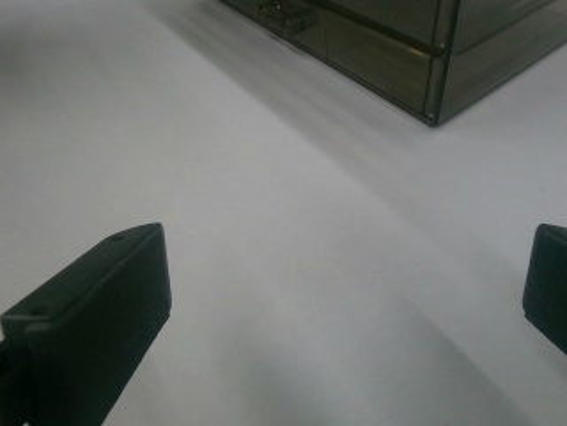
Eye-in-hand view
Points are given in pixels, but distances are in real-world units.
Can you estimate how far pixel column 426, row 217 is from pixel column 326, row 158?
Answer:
52 millimetres
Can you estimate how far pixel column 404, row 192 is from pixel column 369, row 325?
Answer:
59 millimetres
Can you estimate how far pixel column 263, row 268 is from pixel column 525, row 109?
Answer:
147 millimetres
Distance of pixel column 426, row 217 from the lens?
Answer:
146 millimetres
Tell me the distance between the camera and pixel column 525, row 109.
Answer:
178 millimetres
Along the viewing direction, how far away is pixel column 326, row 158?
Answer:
174 millimetres
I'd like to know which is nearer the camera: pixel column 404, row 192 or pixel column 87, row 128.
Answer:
Pixel column 404, row 192
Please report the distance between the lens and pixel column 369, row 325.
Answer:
123 millimetres
